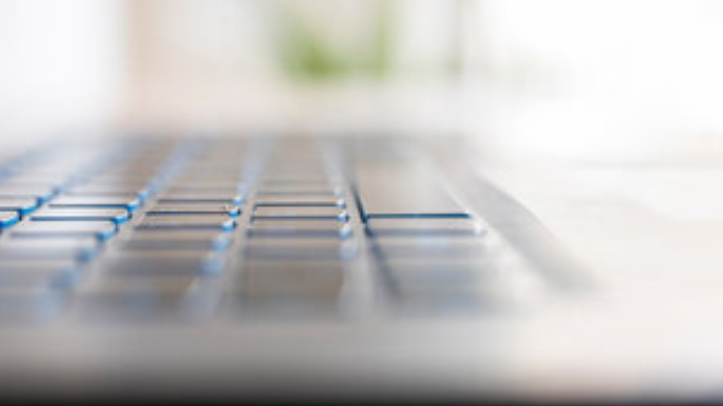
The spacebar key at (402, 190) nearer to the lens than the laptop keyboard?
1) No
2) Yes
1

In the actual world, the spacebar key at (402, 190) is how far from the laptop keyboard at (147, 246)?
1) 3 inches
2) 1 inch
1

